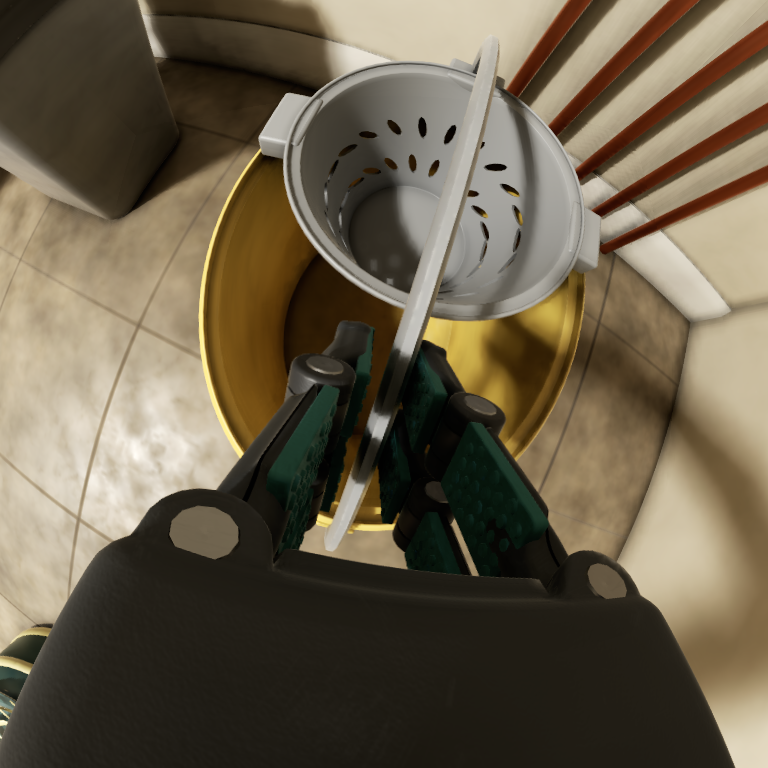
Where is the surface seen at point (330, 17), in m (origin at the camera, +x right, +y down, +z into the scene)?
(-0.076, -0.523, 0.333)

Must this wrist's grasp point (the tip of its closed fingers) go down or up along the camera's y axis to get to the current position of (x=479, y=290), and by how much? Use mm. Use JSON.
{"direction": "up", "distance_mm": 83}

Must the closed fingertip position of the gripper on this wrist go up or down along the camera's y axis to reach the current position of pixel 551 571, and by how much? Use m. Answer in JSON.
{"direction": "down", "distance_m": 0.022}

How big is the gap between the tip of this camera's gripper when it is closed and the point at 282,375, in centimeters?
33.1

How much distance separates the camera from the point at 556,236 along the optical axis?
0.244m

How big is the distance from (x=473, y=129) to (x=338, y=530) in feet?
0.556

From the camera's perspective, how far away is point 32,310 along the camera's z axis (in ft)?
1.330

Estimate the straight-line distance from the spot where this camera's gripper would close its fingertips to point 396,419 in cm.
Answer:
1.3

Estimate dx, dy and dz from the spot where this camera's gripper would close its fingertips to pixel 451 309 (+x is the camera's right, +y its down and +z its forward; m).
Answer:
(0.044, -0.055, 0.087)

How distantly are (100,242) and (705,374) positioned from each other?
1.113 metres

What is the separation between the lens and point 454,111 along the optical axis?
0.832ft

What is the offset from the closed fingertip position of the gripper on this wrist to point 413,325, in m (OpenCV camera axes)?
(0.012, -0.028, -0.018)

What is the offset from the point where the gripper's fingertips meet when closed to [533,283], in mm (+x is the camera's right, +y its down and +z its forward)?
(105, -79, 102)

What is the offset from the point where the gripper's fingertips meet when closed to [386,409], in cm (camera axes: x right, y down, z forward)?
(0.4, -0.2, -1.0)

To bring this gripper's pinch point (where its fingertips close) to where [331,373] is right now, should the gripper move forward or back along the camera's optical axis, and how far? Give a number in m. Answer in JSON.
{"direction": "back", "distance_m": 0.046}

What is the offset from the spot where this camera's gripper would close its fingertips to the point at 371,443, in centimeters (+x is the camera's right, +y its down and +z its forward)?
(-0.1, 1.0, -0.5)

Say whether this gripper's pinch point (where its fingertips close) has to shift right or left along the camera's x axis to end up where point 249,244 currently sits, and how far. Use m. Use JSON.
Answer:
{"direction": "left", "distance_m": 0.104}

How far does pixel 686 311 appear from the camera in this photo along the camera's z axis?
0.588 m

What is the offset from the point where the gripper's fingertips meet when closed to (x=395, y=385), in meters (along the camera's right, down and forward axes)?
(0.007, -0.010, -0.013)
